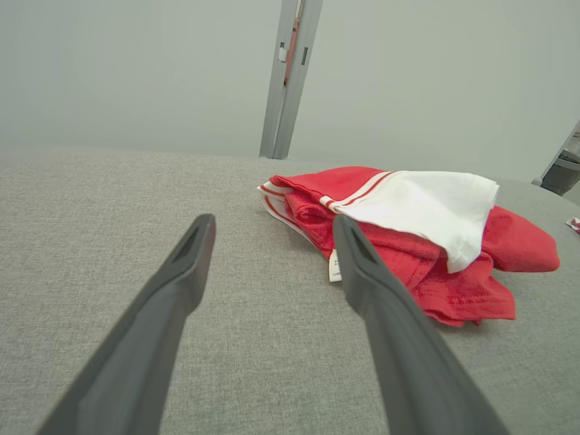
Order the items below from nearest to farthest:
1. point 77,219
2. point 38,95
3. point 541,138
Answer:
point 77,219, point 38,95, point 541,138

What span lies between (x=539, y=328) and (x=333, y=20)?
62.6 cm

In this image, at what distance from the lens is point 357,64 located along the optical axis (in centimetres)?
67.6

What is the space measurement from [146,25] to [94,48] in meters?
0.110

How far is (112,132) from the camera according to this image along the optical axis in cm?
61.4

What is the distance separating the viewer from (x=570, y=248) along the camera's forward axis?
39.8 centimetres

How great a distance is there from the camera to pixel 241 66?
60.9cm

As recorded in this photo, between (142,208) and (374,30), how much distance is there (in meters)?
0.634

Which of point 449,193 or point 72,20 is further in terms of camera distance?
point 72,20

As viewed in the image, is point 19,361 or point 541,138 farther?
point 541,138

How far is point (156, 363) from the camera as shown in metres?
0.063

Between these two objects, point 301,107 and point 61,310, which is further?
point 301,107

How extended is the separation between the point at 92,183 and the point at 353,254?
1.021 feet

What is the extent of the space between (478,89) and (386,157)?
288 millimetres

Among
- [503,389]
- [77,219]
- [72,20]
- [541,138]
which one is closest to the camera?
[503,389]

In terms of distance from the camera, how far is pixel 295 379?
7.27 inches

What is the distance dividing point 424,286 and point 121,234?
0.250 m

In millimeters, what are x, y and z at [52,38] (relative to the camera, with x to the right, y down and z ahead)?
(-439, -332, 484)

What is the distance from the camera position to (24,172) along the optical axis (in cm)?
29.0

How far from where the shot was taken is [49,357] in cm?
15.8

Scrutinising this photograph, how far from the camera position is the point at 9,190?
0.261 m

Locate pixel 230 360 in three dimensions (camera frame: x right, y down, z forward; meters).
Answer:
(-0.037, 0.090, 0.184)

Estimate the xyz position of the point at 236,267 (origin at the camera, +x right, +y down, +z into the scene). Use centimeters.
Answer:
(-4.4, 4.1, 24.1)
